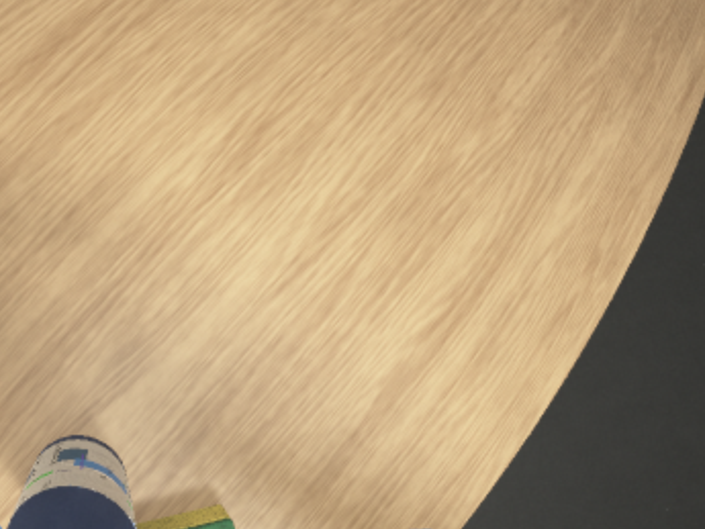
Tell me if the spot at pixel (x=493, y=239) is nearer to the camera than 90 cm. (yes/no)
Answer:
Yes.
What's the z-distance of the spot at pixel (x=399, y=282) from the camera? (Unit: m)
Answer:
The spot at pixel (x=399, y=282) sits about 0.444 m away.
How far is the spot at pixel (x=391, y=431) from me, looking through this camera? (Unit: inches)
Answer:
The depth is 17.0 in.
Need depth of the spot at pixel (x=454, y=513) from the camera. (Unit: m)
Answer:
About 0.453 m.
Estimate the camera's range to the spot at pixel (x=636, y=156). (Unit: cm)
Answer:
Estimated at 58.7 cm.
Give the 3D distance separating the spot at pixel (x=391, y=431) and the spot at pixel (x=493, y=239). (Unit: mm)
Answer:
Around 182 mm, point to point.
